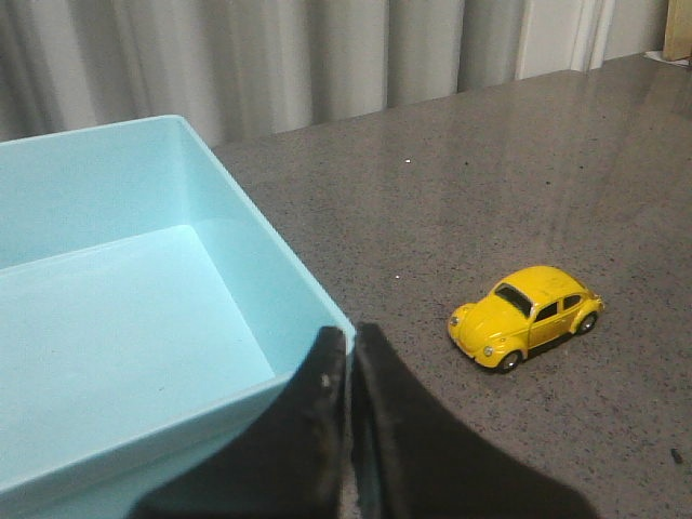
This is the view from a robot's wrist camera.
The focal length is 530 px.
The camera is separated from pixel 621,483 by 27.0 cm.
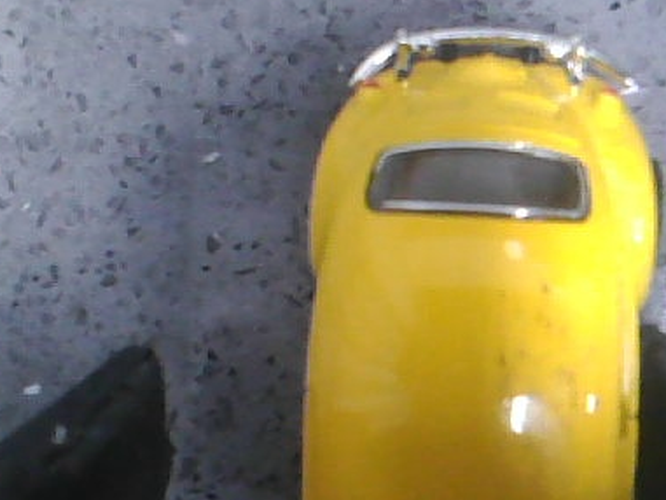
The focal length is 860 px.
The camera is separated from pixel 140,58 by 13.6 cm.
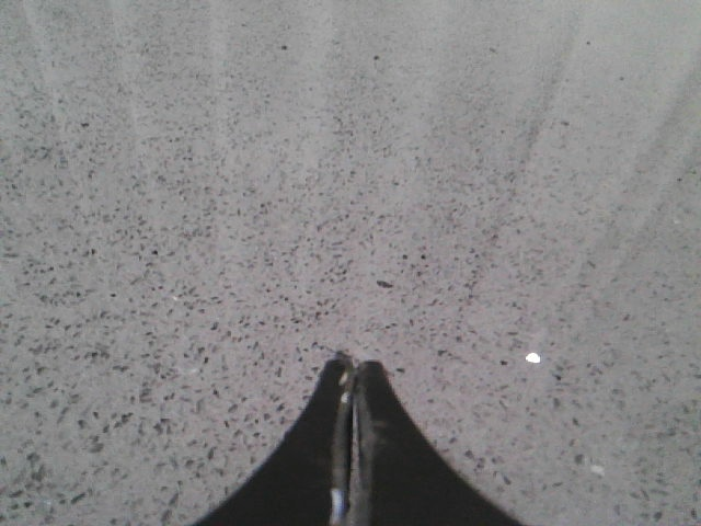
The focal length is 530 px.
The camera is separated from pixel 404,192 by 24.5 cm.
